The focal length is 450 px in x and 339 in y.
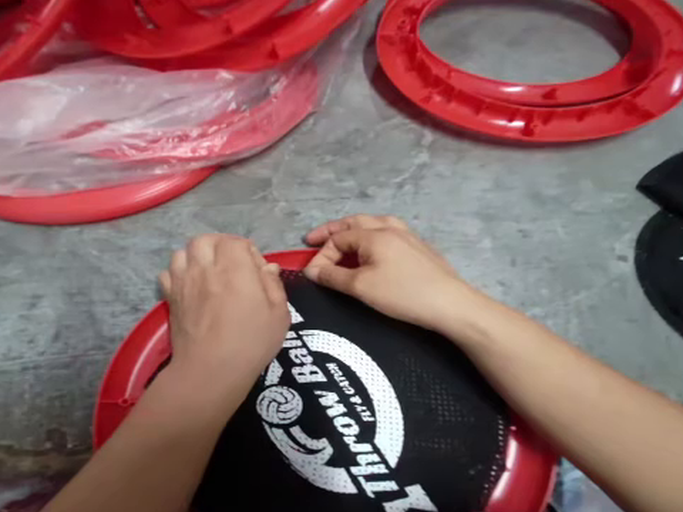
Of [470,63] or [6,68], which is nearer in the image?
[6,68]

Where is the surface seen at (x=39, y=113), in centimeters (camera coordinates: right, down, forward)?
(-20.7, -12.8, 28.8)

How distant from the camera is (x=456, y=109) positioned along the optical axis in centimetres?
43.7

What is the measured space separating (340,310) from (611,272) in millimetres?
224

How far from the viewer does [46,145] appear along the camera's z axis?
323 mm

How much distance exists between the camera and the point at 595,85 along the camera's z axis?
1.572 feet

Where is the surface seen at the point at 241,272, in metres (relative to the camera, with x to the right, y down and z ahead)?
(-0.063, 0.014, 0.272)

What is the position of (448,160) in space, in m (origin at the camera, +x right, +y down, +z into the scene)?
(0.095, -0.115, 0.429)

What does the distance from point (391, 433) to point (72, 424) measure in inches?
8.68

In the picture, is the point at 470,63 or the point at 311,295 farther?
the point at 470,63

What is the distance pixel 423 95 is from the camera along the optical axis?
43.3 cm

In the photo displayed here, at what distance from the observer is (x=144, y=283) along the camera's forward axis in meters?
0.345

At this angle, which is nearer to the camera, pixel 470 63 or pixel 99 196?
pixel 99 196

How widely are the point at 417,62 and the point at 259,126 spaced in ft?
0.583

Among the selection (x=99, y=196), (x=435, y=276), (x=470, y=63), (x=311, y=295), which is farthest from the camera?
(x=470, y=63)

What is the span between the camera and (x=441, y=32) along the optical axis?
1.696 feet

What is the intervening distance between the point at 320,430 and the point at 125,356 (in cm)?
15.1

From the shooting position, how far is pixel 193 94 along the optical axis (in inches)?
14.09

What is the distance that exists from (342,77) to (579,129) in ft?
0.766

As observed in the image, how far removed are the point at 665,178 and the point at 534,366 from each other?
0.295 m

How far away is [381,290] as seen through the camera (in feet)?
0.917

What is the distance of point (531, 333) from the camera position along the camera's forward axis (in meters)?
0.268

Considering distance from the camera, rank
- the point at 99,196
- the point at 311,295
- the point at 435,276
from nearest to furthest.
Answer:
the point at 435,276, the point at 311,295, the point at 99,196
